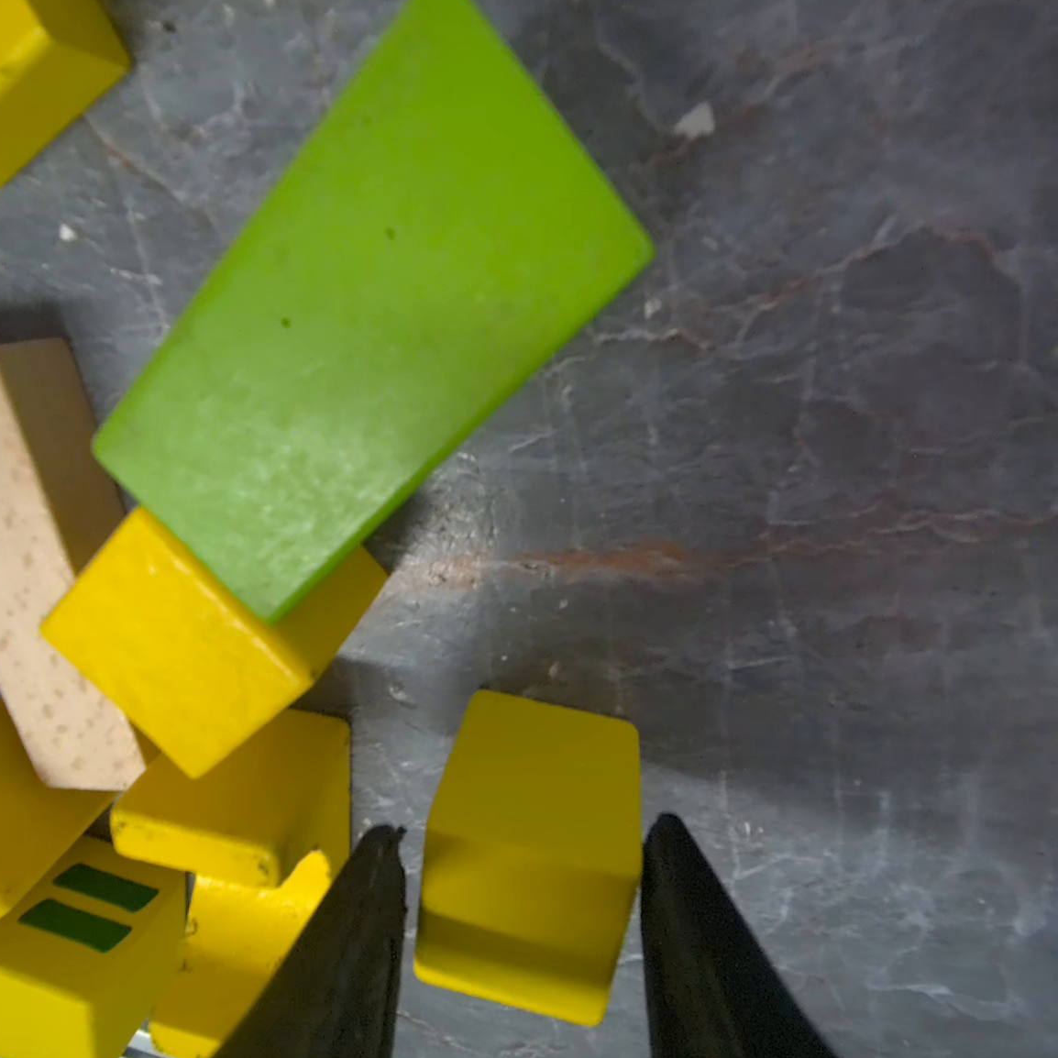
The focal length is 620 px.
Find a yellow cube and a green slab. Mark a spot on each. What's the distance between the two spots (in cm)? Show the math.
Yellow cube: pixel (533, 825), depth ≈ 8.8 cm
Green slab: pixel (441, 240), depth ≈ 5.9 cm
Difference across the image ≈ 6.6 cm
Depth difference = 8.8 - 5.9 = 2.9 cm
Total distance = √(difference across the image² + depth difference²) = √(6.6² + 2.9²) = 7.2 cm
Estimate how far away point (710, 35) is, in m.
0.07
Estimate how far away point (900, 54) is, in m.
0.07
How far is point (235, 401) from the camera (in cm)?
6.8
